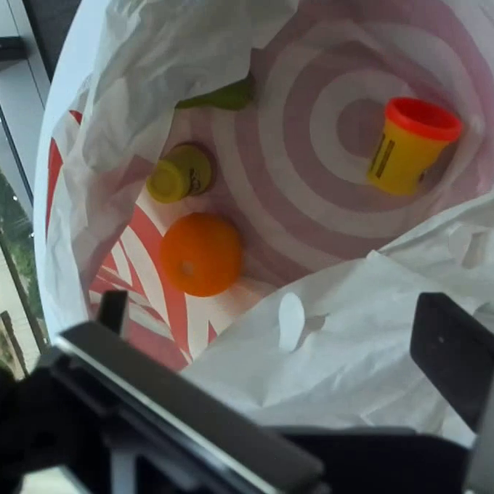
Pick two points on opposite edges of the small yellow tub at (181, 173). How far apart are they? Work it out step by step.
Real size: about 4.4 cm
Opposite edges: (170, 150), (186, 196)
Size in the image = sqrt((186 - 170)^2 + (196 - 150)^2) = 49 px
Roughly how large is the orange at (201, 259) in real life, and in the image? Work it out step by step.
Real size: about 7.9 cm
Opposite edges: (201, 212), (201, 296)
Size in the image = 296 - 212 = 84 px
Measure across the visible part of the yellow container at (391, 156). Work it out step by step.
Real size: about 7.2 cm
Opposite edges: (403, 196), (428, 102)
Size in the image = sqrt((428 - 403)^2 + (196 - 102)^2) = 97 px
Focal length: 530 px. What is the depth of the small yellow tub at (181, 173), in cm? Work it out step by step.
Depth = focal length * real size / size in the image = 530 * 4.4 / 49 = 47.6 cm
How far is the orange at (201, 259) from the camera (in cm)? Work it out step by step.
Depth = focal length * real size / size in the image = 530 * 7.9 / 84 = 49.8 cm
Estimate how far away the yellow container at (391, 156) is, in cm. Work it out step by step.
Depth = focal length * real size / size in the image = 530 * 7.2 / 97 = 39.3 cm
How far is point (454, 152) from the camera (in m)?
0.39
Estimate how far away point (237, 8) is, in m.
0.38
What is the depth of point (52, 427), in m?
0.11
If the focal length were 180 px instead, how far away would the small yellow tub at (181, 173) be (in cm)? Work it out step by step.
Depth = focal length * real size / size in the image = 180 * 4.4 / 49 = 16.2 cm
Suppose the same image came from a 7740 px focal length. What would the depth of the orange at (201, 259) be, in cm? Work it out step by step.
Depth = focal length * real size / size in the image = 7740 * 7.9 / 84 = 727.9 cm
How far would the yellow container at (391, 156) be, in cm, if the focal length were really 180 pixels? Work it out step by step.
Depth = focal length * real size / size in the image = 180 * 7.2 / 97 = 13.4 cm
